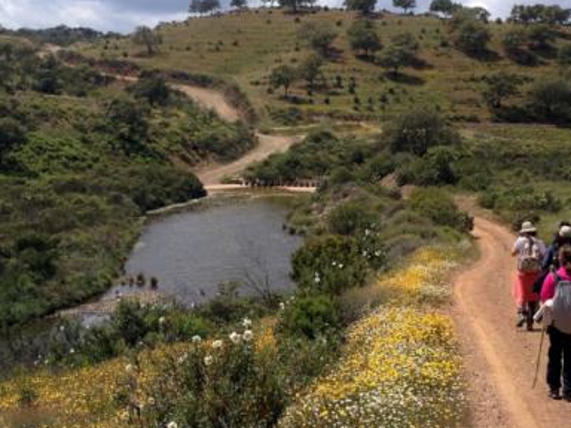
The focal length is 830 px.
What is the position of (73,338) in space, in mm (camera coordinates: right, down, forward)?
(-6437, 3794, 26109)

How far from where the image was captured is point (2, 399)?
17793 millimetres

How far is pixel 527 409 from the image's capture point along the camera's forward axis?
30.9 ft

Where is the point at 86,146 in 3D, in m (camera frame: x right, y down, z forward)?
(-18.42, -6.33, 79.47)

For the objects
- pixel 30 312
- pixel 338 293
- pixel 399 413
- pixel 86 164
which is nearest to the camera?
pixel 399 413

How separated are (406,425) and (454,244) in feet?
64.5

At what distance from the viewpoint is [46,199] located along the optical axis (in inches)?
2197

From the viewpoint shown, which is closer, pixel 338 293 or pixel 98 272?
pixel 338 293

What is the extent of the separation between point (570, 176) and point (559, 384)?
4370cm

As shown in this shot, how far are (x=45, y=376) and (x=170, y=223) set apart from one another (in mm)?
40266

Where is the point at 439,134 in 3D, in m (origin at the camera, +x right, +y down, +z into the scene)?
(12.99, -6.71, 69.28)

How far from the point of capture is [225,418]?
8.17 meters

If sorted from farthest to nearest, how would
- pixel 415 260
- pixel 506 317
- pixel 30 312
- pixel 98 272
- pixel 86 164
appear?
1. pixel 86 164
2. pixel 98 272
3. pixel 30 312
4. pixel 415 260
5. pixel 506 317

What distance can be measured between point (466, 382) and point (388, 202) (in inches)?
1411

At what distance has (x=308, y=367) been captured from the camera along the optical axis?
39.3 feet

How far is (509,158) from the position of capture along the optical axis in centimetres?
6240

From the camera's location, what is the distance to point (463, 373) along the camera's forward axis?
11.1m

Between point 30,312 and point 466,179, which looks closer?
point 30,312

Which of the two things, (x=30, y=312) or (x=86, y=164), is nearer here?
(x=30, y=312)

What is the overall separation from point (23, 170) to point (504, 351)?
60469 millimetres

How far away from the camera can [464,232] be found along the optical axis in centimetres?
3169

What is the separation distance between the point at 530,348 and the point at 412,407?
423 cm

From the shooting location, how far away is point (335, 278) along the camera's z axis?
2080cm
